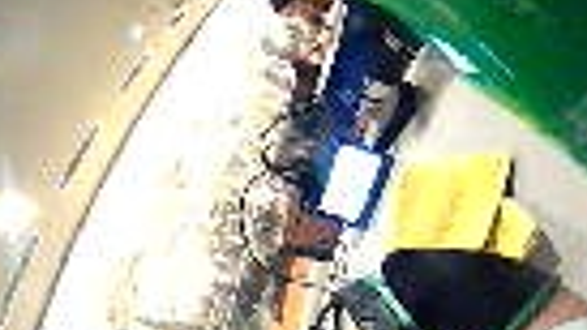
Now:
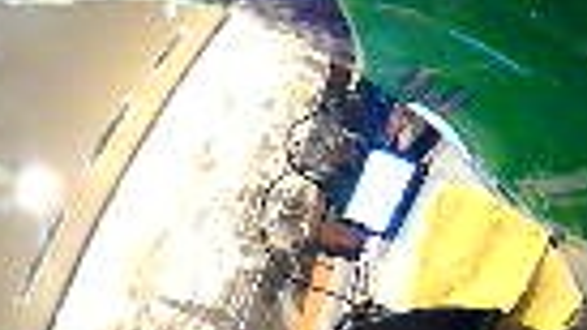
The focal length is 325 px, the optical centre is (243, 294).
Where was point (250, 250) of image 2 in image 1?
[225, 266]
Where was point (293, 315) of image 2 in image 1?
[272, 324]
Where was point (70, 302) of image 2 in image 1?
[48, 329]
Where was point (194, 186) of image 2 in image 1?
[166, 206]
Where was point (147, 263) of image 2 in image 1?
[123, 286]
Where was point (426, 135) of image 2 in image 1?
[390, 128]
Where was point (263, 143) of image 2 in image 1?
[232, 160]
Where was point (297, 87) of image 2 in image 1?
[262, 104]
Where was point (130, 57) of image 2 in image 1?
[95, 86]
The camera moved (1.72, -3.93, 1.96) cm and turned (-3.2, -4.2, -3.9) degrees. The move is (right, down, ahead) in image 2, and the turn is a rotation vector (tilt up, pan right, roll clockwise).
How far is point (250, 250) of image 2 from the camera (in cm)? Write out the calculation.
In image 1: (225, 266)
Lens distortion: small
Without the rotation = (225, 266) rotated by (3.2, 4.2, 3.9) degrees = (251, 247)
Shift in y = 247 - 250 = -3 px, too small to triangulate
Depth by eye: about 395.6 cm
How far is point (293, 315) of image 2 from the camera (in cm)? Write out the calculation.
In image 1: (272, 324)
Lens distortion: small
Without the rotation = (272, 324) rotated by (3.2, 4.2, 3.9) degrees = (295, 309)
Shift in y = 309 - 315 = -6 px, too small to triangulate
Depth by eye: about 387.5 cm
